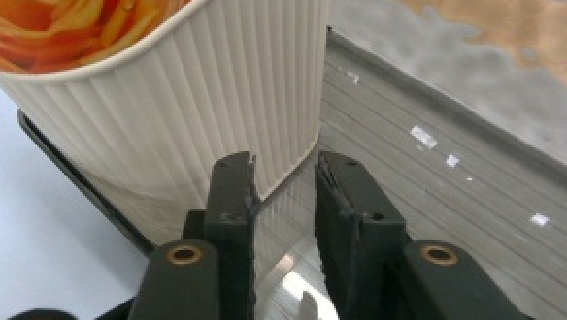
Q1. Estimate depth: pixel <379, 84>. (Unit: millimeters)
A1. 220 millimeters.

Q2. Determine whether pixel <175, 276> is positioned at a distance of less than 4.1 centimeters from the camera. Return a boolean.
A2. False

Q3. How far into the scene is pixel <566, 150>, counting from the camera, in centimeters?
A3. 19.2 centimeters.

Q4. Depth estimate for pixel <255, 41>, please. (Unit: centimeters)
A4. 11.1 centimeters.

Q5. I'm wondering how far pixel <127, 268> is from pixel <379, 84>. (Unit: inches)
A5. 5.9 inches.

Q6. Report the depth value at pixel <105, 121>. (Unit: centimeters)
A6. 9.0 centimeters.

